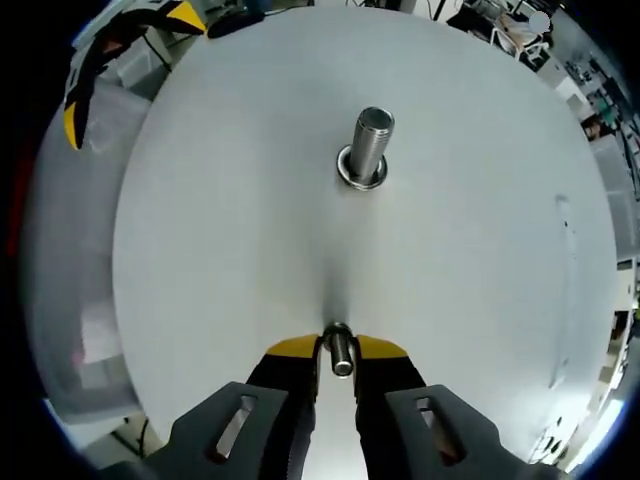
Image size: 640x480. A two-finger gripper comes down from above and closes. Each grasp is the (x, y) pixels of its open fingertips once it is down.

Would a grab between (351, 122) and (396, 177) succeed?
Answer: Yes

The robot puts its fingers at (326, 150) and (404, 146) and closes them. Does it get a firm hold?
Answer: Yes

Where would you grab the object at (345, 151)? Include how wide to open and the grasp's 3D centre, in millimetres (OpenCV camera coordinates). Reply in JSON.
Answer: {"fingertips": [[334, 137], [401, 164]], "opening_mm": 45, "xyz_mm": [24, -58, 119]}

